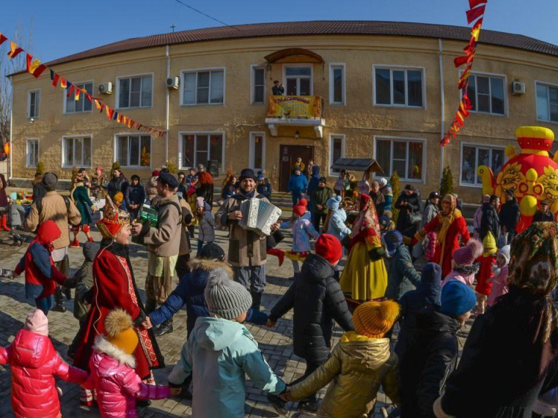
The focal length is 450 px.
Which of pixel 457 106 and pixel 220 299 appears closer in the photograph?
pixel 220 299

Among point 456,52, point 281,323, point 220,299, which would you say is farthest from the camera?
point 456,52

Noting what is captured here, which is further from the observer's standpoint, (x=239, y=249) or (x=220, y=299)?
(x=239, y=249)

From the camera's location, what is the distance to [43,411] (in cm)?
344

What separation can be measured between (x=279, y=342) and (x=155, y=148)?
1808 cm

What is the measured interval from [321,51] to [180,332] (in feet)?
56.5

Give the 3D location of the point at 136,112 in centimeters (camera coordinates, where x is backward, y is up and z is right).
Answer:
(-2237, 497, -735)

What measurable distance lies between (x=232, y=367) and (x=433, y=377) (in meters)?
1.29

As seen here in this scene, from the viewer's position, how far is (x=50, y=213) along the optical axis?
687cm

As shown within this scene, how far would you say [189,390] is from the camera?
4538 millimetres

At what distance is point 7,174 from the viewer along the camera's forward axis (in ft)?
88.2

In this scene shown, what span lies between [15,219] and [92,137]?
42.9ft

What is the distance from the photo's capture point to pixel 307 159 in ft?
68.3

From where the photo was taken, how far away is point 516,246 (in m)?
2.34

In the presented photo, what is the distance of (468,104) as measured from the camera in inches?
585

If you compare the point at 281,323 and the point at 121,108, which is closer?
the point at 281,323

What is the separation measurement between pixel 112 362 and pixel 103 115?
22258mm

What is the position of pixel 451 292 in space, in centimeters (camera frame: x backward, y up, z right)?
(-310, -56, 115)

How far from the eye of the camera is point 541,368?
2301 mm

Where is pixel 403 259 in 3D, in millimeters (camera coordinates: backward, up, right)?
(-5630, -624, 1524)

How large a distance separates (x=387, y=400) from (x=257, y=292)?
2.39 meters

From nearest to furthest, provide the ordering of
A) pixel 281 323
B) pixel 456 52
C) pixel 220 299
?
pixel 220 299 → pixel 281 323 → pixel 456 52

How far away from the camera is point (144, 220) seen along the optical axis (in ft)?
17.7
